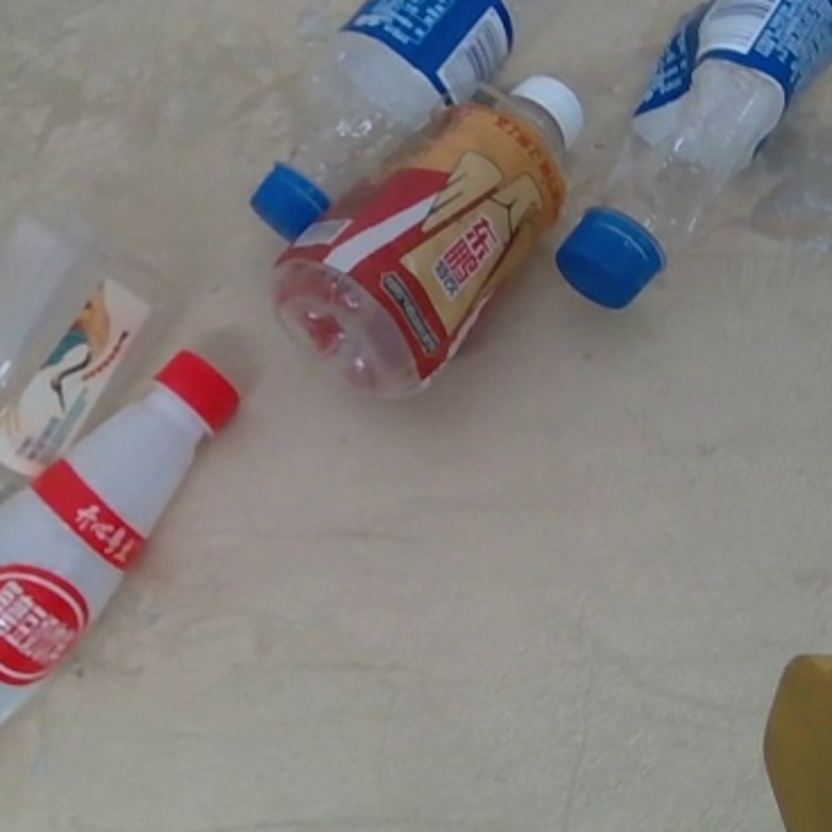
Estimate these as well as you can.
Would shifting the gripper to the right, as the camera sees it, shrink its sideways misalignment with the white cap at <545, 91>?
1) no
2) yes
2)
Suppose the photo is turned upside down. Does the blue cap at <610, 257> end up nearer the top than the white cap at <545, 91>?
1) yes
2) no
1)
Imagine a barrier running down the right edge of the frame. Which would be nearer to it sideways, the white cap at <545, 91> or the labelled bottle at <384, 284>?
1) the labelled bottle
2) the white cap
2)
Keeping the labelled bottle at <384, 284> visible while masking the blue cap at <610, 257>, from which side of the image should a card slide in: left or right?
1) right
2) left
1)
